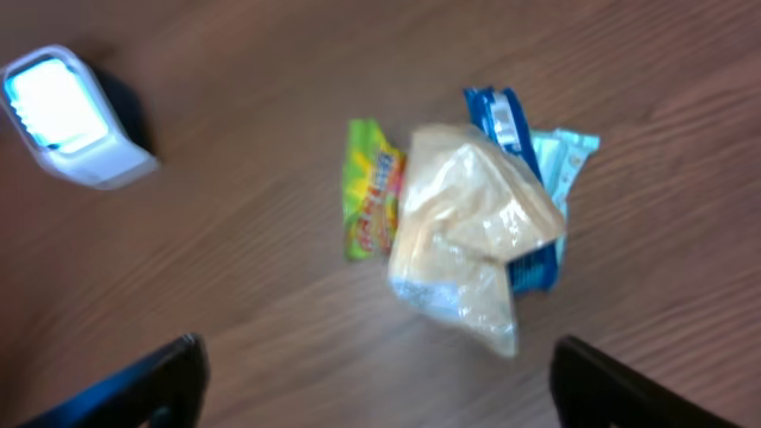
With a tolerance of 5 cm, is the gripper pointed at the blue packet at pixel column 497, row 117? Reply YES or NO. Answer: NO
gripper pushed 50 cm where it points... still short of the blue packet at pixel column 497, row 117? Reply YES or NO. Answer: NO
